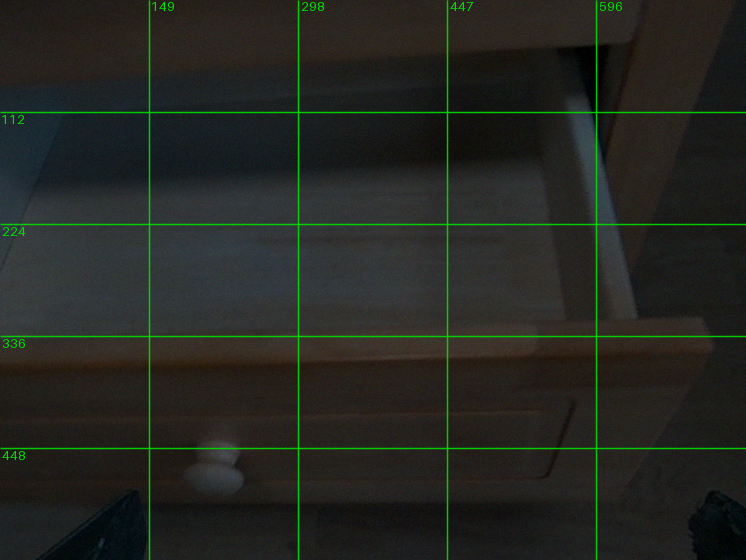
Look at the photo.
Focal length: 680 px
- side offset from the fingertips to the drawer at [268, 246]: 6 centimetres left
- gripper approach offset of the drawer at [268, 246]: 31 centimetres
